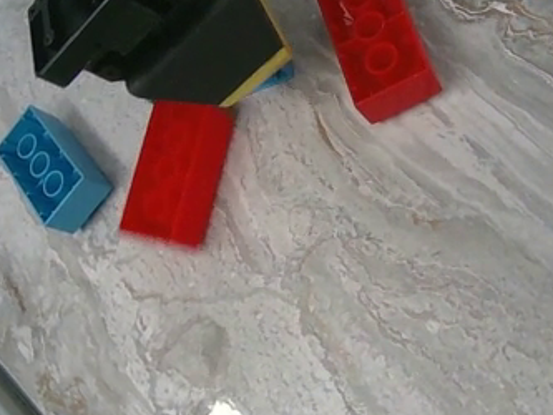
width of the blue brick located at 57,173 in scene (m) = 0.037
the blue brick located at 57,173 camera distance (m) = 0.317
